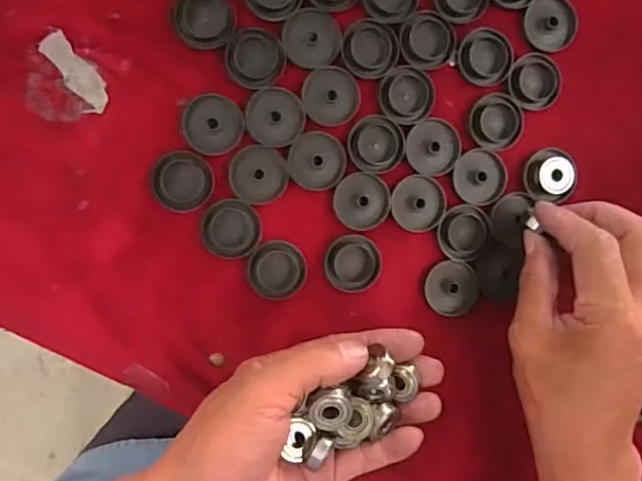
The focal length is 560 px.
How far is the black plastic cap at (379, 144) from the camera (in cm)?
32.2
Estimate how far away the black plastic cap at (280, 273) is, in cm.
31.9
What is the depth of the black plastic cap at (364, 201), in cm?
32.4
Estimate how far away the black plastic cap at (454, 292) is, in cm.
33.4
